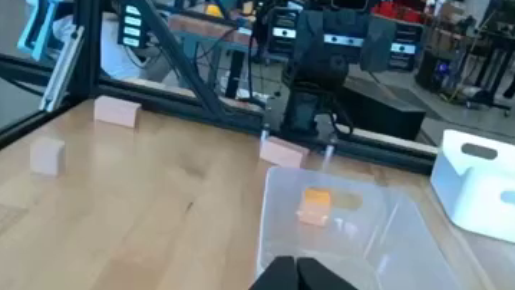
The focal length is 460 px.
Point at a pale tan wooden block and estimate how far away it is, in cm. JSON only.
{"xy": [115, 112], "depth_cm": 67.3}
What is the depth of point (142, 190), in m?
0.52
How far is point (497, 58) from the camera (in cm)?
413.1
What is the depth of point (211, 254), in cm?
43.0
